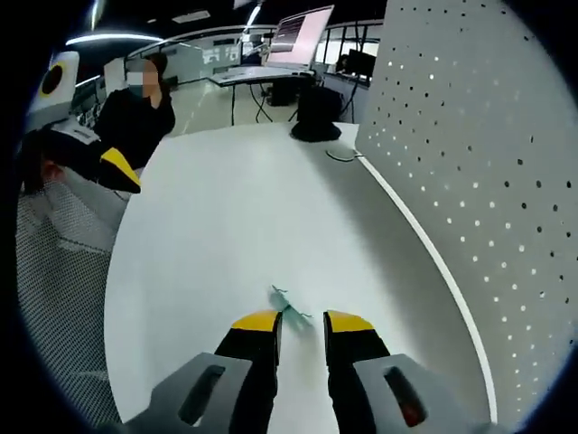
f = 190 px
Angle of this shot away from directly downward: 43°
